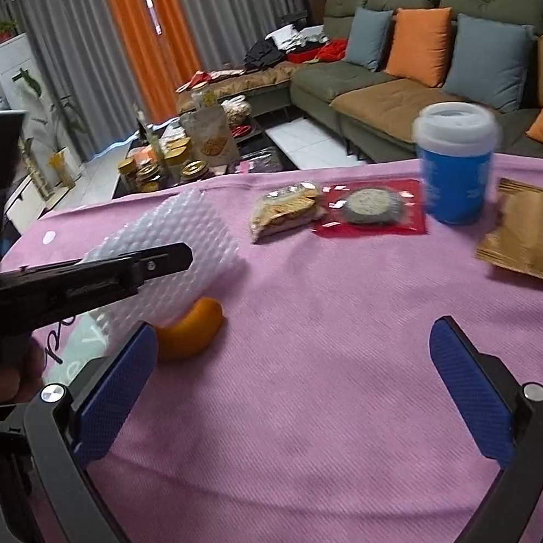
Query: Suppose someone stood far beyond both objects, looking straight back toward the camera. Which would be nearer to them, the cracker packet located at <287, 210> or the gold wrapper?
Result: The cracker packet.
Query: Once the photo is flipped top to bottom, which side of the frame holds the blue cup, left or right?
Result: Right.
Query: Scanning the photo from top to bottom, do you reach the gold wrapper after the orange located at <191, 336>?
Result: No.
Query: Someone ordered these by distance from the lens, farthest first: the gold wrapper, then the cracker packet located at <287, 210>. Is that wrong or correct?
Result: Wrong.
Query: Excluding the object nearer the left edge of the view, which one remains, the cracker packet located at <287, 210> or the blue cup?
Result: The blue cup.
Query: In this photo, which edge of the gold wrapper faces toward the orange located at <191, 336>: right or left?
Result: Left.
